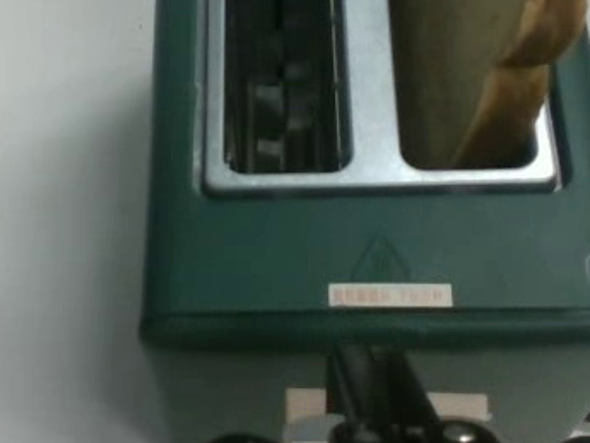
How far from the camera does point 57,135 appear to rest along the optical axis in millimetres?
474

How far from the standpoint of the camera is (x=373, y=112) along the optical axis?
28.8 centimetres

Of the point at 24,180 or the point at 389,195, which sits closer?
the point at 389,195

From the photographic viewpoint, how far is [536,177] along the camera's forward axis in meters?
0.278

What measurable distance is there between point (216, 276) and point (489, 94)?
0.089m

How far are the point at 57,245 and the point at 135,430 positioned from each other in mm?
92

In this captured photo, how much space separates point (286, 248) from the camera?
0.880ft

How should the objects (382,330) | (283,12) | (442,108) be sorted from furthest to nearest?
(283,12) > (442,108) > (382,330)

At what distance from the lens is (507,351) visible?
0.264 metres

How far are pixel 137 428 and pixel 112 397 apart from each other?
0.017 metres

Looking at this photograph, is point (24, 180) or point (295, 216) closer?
point (295, 216)

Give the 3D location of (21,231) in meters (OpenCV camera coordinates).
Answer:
(-0.121, 0.005, 0.450)

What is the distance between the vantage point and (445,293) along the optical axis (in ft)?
0.861

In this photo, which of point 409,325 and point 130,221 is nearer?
point 409,325

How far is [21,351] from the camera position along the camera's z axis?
42.3cm

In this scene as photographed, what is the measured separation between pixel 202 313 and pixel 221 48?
85 millimetres

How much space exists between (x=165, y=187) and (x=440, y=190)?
0.073m

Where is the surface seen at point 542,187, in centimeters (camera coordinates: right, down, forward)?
(6.4, -0.9, 27.8)

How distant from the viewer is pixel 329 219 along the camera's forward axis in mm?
272

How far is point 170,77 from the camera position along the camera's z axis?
0.976ft

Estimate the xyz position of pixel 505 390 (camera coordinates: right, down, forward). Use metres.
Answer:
(0.057, 0.046, 0.290)

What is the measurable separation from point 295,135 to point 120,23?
153 millimetres

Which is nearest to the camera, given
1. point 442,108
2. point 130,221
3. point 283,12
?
point 442,108
